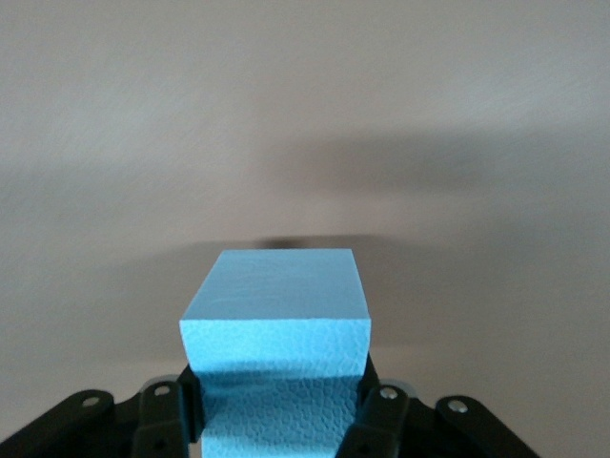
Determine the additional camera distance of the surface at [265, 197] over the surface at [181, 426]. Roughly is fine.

Depth difference is 5 inches.

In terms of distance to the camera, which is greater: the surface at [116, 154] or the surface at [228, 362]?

That would be the surface at [116, 154].

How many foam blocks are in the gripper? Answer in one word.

One

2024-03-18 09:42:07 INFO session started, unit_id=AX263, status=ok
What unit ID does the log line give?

The unit ID in the log line is AX263.

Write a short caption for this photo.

Blue block held by a black gripper

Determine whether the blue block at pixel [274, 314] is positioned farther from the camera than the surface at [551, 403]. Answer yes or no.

no

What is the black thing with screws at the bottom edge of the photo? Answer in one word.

Gripper

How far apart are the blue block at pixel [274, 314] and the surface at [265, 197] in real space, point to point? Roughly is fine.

Roughly 4 inches in a straight line.

